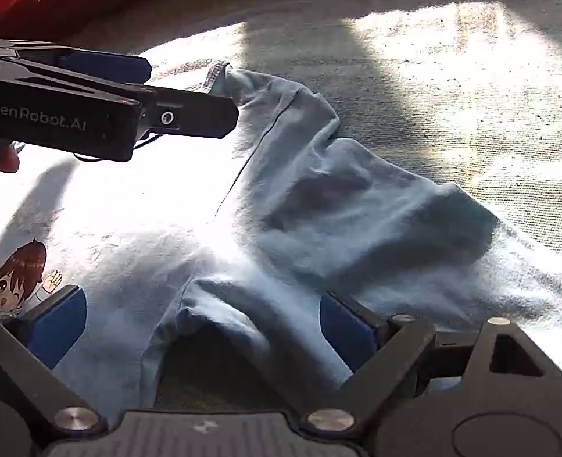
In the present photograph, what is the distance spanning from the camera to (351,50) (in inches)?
11.96

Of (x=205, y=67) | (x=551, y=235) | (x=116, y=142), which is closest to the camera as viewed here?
(x=116, y=142)

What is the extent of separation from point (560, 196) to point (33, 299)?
0.323m

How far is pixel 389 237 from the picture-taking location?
0.657ft

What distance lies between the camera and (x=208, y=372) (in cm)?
19.4

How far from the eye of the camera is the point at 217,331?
20.3cm

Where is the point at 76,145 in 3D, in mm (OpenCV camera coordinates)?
(-61, -25, 119)

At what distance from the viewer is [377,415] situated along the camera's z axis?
0.214 ft

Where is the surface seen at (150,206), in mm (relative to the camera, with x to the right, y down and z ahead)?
(-84, -14, 273)

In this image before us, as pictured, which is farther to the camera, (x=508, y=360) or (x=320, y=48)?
(x=320, y=48)

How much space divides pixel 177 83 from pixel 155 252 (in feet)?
0.628

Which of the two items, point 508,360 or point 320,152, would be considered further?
point 320,152

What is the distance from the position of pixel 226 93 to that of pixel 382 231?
6.88 inches

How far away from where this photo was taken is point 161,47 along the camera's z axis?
17.26 inches

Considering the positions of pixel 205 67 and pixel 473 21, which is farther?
pixel 205 67

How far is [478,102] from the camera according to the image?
0.767 ft

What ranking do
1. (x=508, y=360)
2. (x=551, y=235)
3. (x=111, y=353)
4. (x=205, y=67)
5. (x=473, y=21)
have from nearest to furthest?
(x=508, y=360)
(x=551, y=235)
(x=111, y=353)
(x=473, y=21)
(x=205, y=67)

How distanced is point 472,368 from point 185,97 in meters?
0.133

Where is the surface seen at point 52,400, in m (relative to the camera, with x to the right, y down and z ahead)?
(-0.035, 0.028, 0.058)

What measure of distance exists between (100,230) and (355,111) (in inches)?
7.32

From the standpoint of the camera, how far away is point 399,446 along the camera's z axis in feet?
0.179

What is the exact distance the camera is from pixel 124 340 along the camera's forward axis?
21.6 centimetres

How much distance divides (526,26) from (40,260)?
0.397 m
